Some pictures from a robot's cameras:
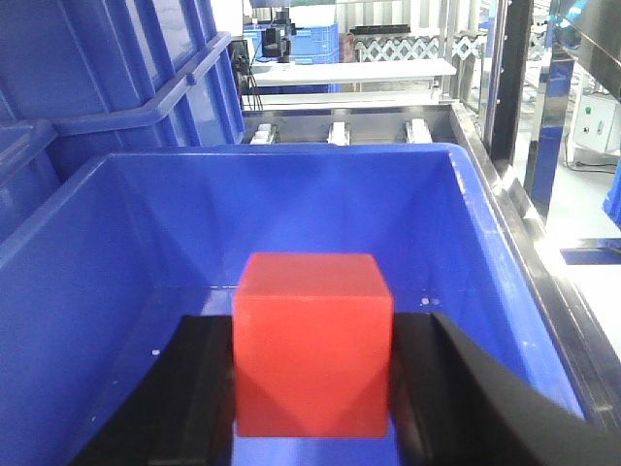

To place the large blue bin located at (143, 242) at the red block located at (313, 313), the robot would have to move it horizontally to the right in the image.
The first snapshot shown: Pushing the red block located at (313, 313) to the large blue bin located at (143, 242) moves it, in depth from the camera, farther
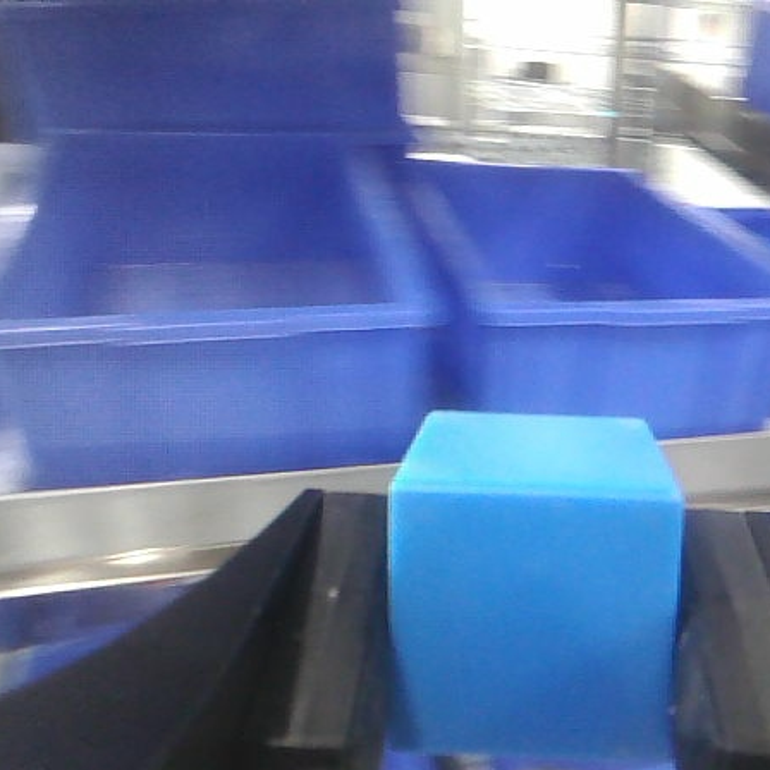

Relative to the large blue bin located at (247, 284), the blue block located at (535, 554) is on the right in the image.
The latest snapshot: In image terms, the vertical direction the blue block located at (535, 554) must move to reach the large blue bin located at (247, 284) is up.
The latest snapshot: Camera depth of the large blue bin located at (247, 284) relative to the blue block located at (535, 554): farther.
